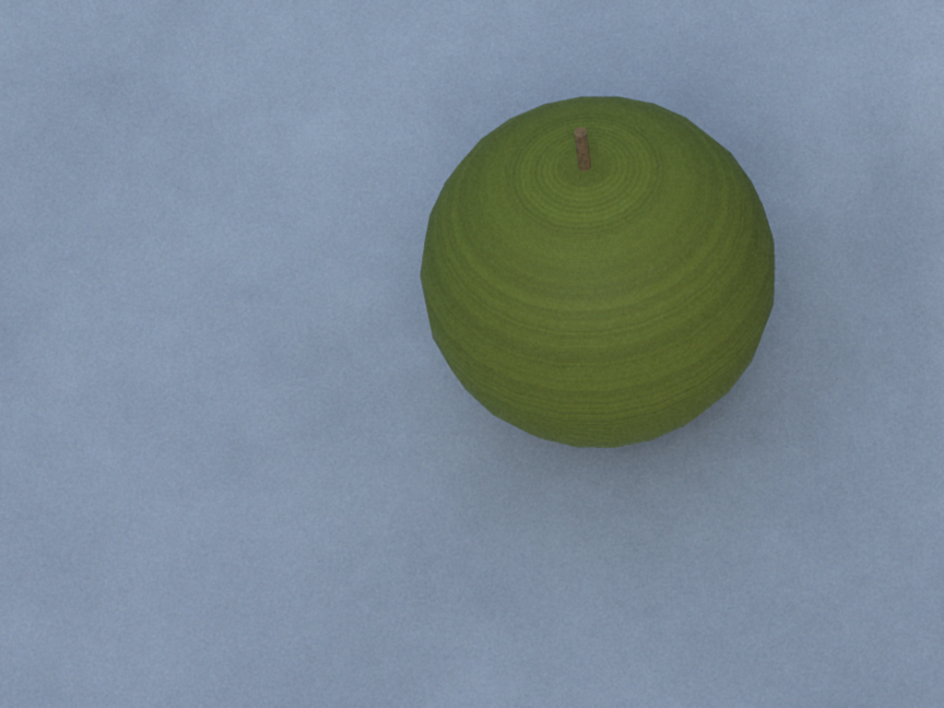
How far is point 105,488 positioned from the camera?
577 millimetres

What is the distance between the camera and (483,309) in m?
0.528

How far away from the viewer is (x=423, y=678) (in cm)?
54.0

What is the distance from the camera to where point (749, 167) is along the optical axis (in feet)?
1.999

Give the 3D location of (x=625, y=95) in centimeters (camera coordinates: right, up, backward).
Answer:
(3.6, 6.0, -62.6)

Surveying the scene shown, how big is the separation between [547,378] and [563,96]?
0.120 metres

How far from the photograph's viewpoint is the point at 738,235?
530 millimetres

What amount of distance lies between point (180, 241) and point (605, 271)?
5.29 inches

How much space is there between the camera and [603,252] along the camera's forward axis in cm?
51.9

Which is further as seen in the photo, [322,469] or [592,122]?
[322,469]

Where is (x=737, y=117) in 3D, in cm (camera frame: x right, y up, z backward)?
(6.1, 5.4, -61.8)

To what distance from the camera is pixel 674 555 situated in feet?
1.806

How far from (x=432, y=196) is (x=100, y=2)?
109mm

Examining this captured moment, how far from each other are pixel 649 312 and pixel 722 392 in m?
0.034

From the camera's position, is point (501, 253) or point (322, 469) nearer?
point (501, 253)

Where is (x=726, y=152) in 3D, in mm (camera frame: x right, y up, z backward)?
(52, 41, -546)

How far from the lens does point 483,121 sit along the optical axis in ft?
2.056

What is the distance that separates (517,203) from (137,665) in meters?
0.123

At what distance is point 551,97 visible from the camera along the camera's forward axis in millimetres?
629
